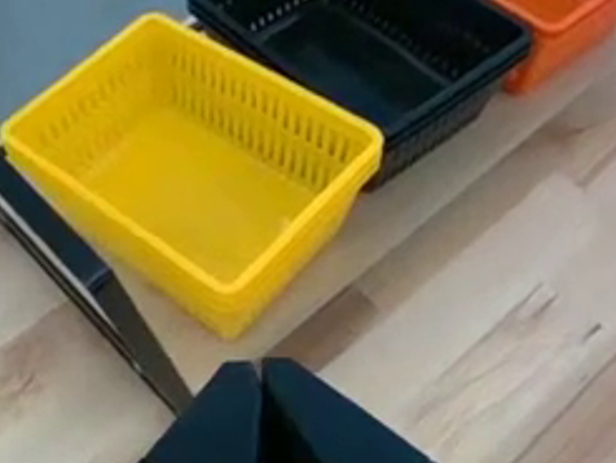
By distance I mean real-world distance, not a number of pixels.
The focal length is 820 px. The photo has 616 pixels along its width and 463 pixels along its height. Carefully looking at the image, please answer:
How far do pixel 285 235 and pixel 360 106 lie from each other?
5.71 inches

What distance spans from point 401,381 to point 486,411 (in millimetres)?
45

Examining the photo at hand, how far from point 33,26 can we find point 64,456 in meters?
1.67

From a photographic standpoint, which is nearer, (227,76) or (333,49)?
(227,76)

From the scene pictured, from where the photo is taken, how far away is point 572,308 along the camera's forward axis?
475mm

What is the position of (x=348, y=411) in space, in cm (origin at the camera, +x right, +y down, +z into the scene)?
(0.4, 1.9, 8.8)

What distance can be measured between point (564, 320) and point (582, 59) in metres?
0.21

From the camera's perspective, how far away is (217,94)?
442 millimetres

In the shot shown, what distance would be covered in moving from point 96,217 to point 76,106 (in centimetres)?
7.7

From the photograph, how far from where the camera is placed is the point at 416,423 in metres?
0.43

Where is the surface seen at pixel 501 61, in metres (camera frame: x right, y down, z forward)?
(0.094, -0.085, 0.429)

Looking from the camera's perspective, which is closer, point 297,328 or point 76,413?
point 76,413

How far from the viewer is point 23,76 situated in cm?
177.2

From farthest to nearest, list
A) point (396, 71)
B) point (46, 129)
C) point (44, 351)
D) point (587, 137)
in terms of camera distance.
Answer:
point (587, 137)
point (396, 71)
point (44, 351)
point (46, 129)

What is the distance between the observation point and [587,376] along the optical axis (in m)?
0.45

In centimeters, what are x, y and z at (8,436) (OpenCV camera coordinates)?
(-16.0, 10.9, 41.3)

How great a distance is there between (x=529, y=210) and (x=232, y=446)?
46.0 cm

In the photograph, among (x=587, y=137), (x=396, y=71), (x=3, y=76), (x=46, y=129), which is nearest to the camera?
(x=46, y=129)

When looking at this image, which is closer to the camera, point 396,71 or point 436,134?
point 436,134

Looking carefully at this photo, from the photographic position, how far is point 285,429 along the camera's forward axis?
0.281 ft

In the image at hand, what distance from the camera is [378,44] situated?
505 millimetres

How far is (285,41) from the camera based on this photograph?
0.51 metres

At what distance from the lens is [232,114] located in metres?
0.45
